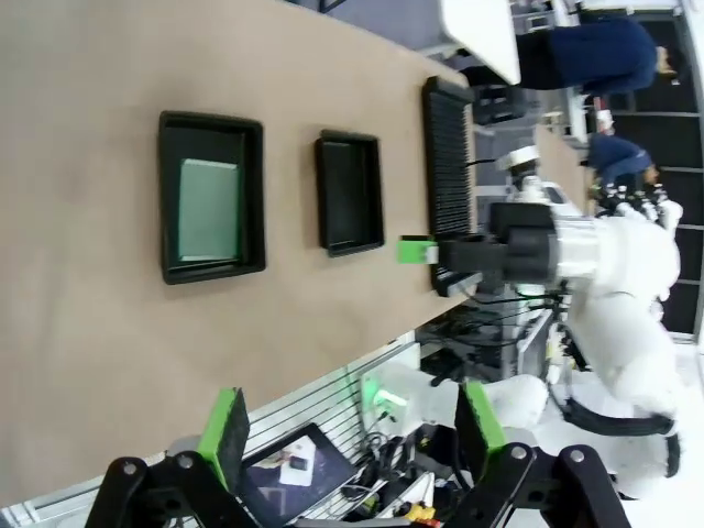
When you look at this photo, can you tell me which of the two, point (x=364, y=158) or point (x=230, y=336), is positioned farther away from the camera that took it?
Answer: point (x=364, y=158)
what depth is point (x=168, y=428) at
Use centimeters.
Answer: 43.0 cm
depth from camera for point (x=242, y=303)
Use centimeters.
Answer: 50.7 cm
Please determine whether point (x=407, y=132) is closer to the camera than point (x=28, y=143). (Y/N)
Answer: N
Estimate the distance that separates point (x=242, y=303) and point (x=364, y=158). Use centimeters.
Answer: 32.3 cm
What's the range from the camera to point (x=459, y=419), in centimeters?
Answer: 13.3 cm
